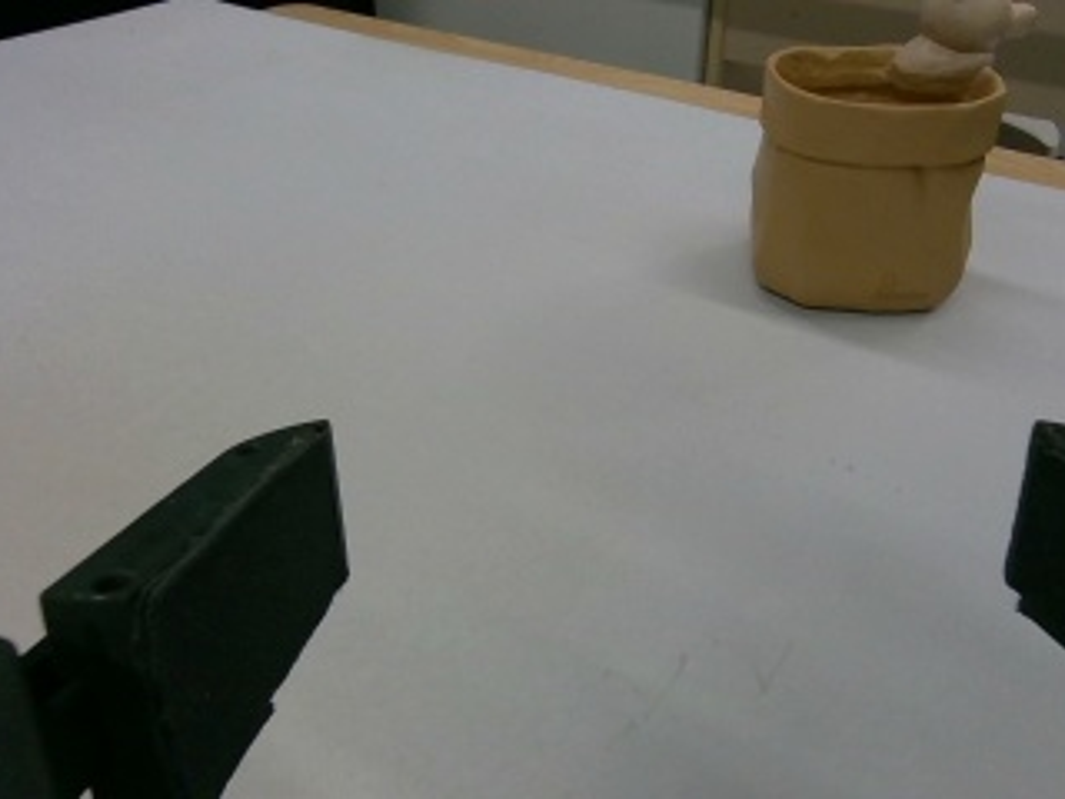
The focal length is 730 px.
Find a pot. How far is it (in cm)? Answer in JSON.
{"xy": [870, 184], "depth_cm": 23.3}
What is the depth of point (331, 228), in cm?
31.0
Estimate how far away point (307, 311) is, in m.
0.263
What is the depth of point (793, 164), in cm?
23.8
